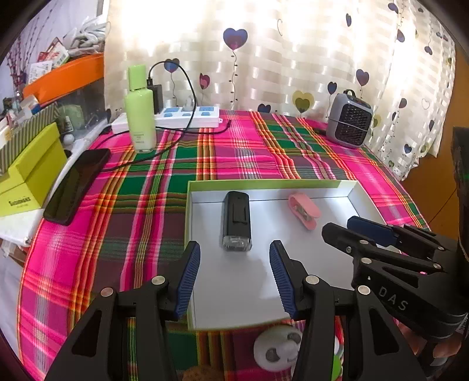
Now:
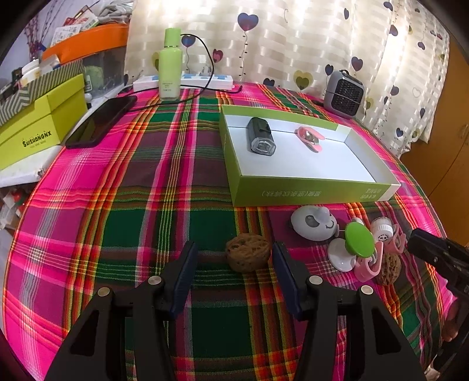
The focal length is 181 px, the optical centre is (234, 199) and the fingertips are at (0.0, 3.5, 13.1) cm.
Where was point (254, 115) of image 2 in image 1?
[232, 188]
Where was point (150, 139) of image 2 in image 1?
[116, 225]
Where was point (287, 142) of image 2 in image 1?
[273, 218]
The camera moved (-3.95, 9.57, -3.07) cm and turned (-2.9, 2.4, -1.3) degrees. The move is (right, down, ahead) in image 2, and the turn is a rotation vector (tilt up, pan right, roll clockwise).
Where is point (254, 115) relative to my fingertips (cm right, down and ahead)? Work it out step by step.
Same point in image 1: (232, 188)
Lens distortion: too large to triangulate
Estimated depth ≈ 23.5 cm
Right of the camera ≈ 2.9 cm
Down from the camera ≈ -11.9 cm
Offset = (right, down, depth) - fingertips = (2.9, -11.9, 23.5) - (0.0, 3.5, 13.1) = (2.9, -15.4, 10.4) cm
If I closed now, would that point be between the fingertips? no
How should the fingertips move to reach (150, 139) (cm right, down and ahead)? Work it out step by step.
Same point in image 1: (116, 225)
Lens distortion: too large to triangulate
Estimated depth ≈ 20.8 cm
Right of the camera ≈ -10.9 cm
Down from the camera ≈ -7.8 cm
Offset = (right, down, depth) - fingertips = (-10.9, -7.8, 20.8) - (0.0, 3.5, 13.1) = (-10.9, -11.3, 7.7) cm
If I closed now, would that point be between the fingertips? no
